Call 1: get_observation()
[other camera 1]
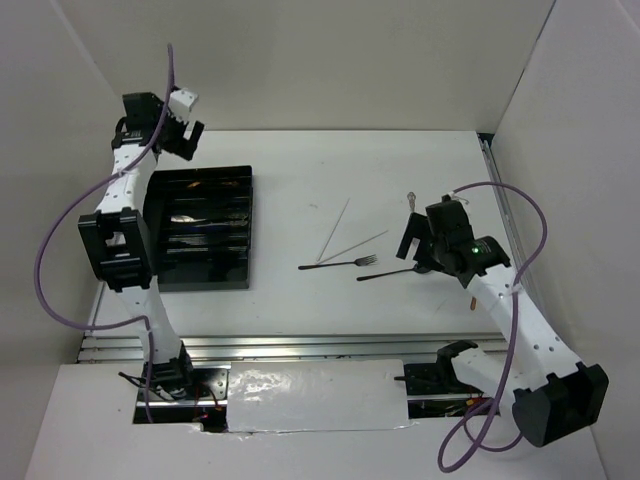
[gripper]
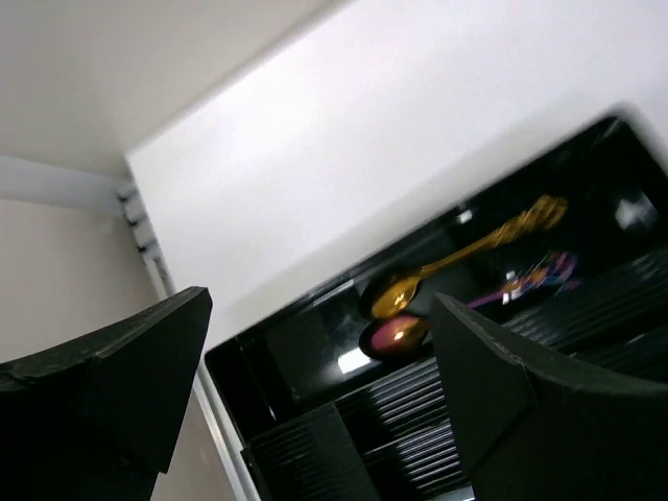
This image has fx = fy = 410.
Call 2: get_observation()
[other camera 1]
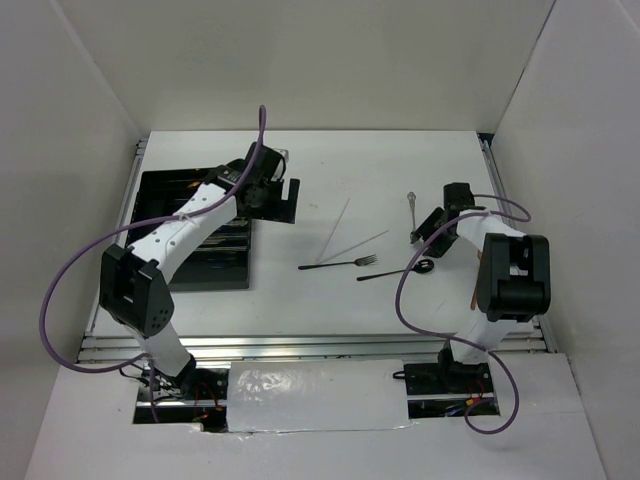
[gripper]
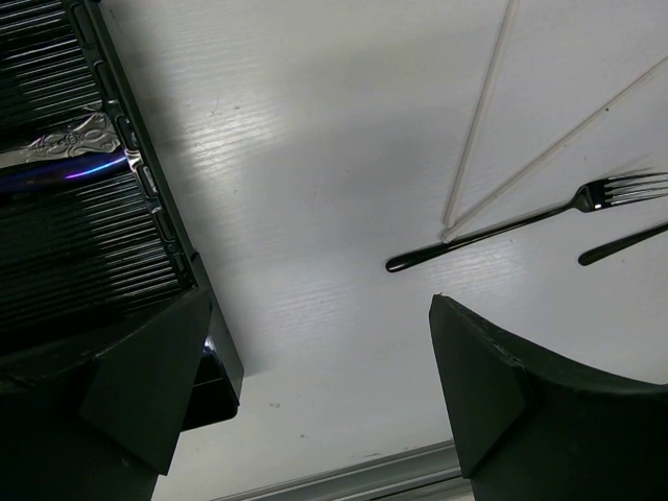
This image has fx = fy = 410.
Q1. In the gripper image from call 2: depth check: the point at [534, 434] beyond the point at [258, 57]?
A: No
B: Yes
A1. A

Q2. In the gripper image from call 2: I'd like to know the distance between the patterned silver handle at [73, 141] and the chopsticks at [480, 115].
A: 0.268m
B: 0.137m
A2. A

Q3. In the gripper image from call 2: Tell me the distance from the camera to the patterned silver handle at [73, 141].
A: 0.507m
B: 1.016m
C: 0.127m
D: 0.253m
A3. D

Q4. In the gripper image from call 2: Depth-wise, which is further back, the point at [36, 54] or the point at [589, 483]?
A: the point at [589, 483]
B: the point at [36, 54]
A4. B

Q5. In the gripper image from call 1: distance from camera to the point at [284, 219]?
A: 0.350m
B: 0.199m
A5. A

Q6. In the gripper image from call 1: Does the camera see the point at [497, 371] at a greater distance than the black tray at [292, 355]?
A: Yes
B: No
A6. B

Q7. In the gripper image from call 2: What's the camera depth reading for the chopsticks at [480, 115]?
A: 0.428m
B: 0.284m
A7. B

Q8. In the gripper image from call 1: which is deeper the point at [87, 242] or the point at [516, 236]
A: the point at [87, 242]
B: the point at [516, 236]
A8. A

